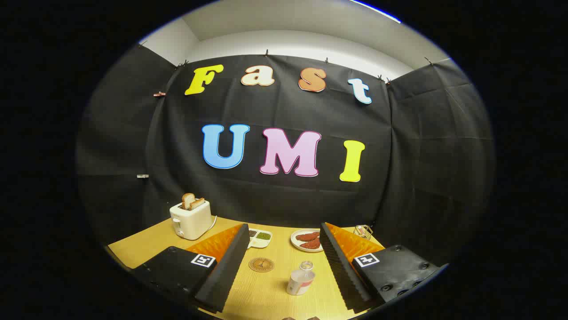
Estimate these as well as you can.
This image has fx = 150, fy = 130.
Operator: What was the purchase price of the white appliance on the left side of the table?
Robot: The price of the appliance cannot be determined from the photo.
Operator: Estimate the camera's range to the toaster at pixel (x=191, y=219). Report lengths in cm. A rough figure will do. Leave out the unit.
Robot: 46
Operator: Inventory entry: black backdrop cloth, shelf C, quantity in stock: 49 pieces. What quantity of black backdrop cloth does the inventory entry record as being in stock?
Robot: 49 pieces
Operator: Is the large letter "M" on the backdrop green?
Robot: No, it is pink or purple.
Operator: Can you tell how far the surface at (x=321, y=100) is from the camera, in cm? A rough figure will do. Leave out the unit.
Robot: 85
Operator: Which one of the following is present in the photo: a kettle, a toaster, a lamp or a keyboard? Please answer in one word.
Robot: Toaster
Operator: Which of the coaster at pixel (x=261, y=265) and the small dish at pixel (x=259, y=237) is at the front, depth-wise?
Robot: coaster
